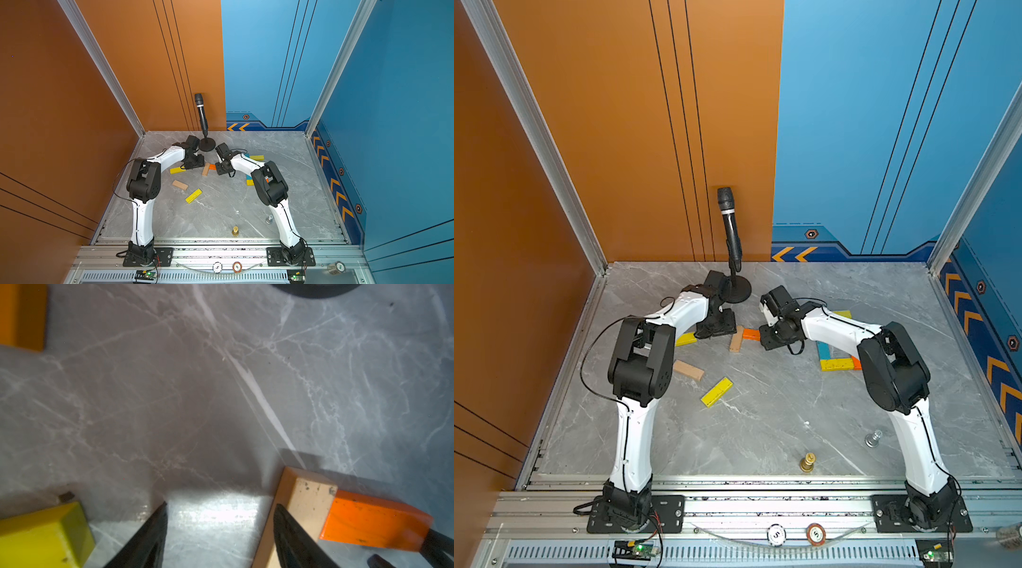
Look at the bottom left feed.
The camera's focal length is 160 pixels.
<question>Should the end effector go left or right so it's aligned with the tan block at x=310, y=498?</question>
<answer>right</answer>
